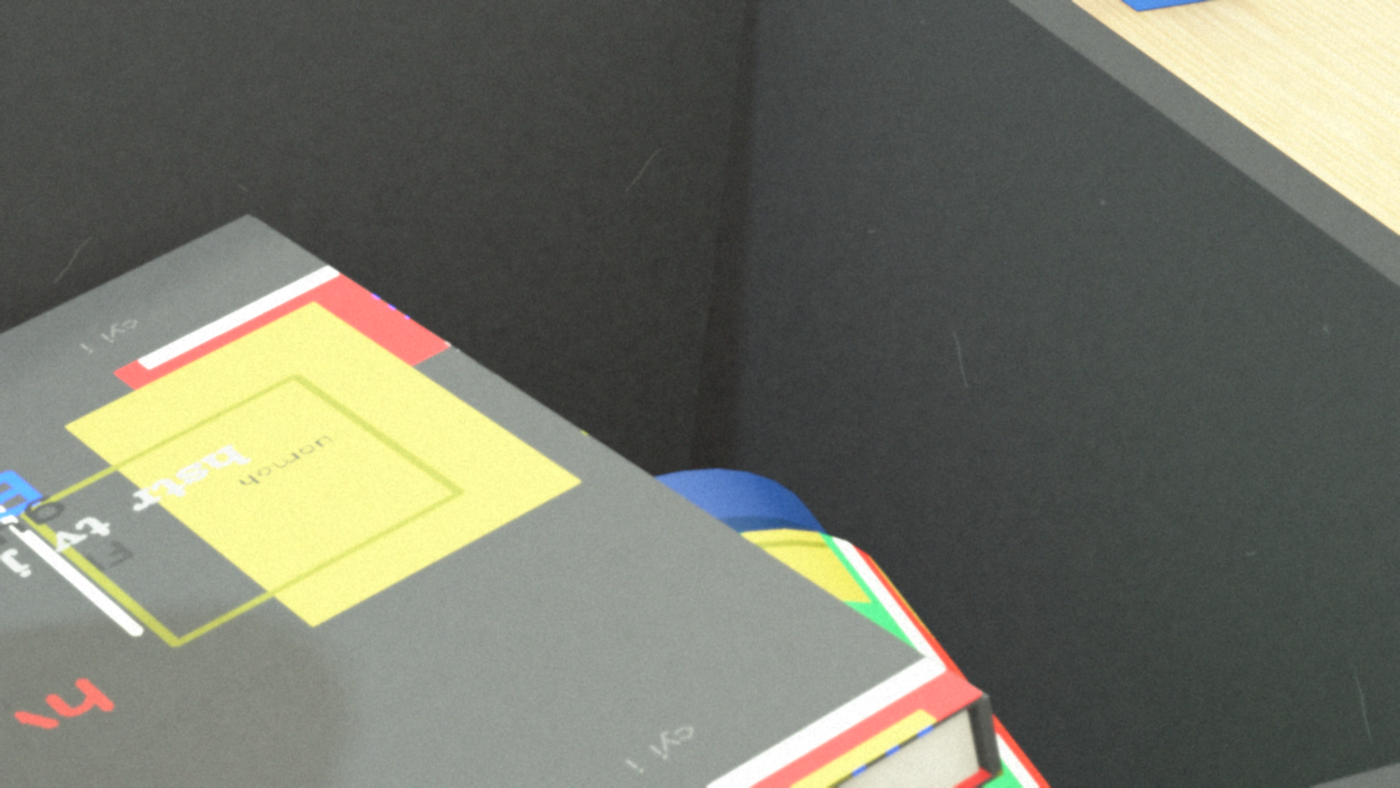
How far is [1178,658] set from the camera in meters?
0.624

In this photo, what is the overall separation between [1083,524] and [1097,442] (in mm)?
16

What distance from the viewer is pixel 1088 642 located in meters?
0.646

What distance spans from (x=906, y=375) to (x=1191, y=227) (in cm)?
9.3

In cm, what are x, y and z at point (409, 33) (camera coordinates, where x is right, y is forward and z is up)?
(-5.1, 67.5, 6.3)

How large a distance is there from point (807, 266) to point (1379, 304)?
16.3cm

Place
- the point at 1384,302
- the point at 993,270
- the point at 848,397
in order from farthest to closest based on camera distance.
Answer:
the point at 848,397, the point at 993,270, the point at 1384,302

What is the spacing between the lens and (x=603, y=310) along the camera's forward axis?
72.8 cm

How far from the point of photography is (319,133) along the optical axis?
0.675 metres

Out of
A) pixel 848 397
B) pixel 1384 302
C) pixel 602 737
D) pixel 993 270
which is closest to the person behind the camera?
pixel 602 737

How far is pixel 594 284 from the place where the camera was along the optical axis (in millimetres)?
724

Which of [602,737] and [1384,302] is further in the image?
[1384,302]

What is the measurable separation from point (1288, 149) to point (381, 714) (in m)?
2.344

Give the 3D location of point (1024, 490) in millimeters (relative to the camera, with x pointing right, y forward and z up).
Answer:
(55, 655, -16)

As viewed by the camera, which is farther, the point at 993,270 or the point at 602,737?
the point at 993,270

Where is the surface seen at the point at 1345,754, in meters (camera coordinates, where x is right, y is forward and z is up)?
(0.099, 0.589, -0.055)

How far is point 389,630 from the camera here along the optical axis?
53.1 cm

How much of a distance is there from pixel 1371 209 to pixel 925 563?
209.4cm

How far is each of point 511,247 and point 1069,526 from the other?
0.126 meters

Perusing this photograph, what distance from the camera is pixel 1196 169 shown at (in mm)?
597

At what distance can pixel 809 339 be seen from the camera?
2.327 ft

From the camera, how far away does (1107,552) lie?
636mm

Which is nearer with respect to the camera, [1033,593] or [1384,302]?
[1384,302]
